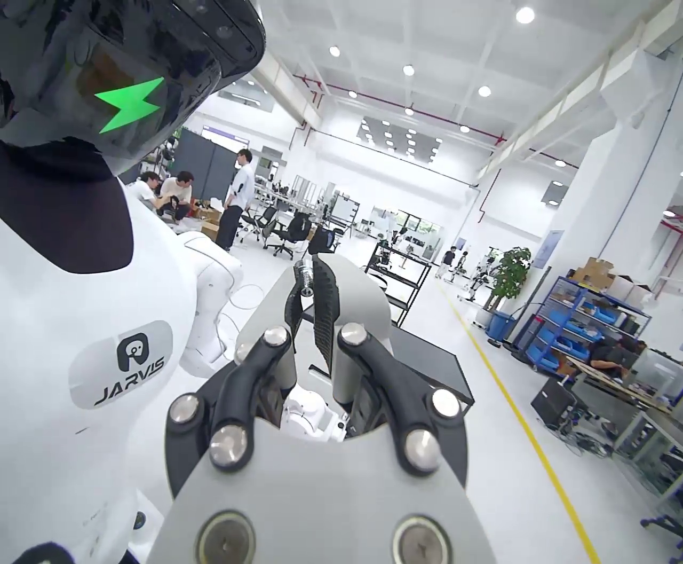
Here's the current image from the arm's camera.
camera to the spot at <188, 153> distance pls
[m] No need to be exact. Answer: ~4.6 metres.
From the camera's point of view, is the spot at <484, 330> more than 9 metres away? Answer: No.
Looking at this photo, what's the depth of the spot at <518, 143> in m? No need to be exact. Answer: ~5.9 metres.
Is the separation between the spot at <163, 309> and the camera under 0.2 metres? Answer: No.
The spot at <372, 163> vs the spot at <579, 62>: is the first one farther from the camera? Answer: Yes.
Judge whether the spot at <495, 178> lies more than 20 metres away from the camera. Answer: No.
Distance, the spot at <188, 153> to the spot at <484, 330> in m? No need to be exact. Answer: ~7.1 metres.
